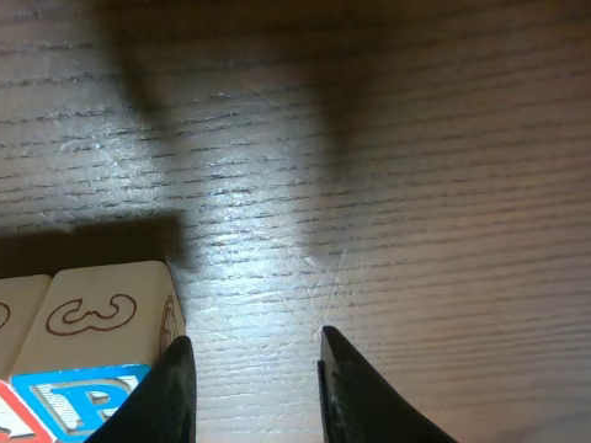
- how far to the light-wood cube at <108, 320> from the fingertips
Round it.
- Roughly 0.03 metres
